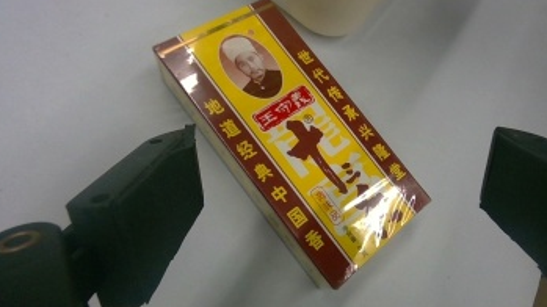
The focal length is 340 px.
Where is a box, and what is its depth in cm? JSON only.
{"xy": [331, 187], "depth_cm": 13.8}
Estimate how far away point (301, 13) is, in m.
0.17
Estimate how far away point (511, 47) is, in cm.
23.5
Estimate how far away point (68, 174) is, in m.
0.13
